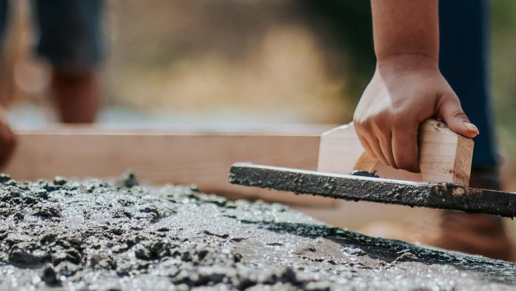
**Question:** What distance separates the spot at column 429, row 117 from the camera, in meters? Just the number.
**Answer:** 0.885

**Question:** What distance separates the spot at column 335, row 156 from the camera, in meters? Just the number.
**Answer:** 0.992

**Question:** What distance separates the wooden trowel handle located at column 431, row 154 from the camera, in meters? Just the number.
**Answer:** 0.887

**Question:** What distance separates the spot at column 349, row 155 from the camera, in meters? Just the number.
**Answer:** 0.981

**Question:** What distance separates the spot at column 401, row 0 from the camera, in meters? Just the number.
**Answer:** 0.934

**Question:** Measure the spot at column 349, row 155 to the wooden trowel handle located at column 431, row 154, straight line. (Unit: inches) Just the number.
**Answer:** 4.6

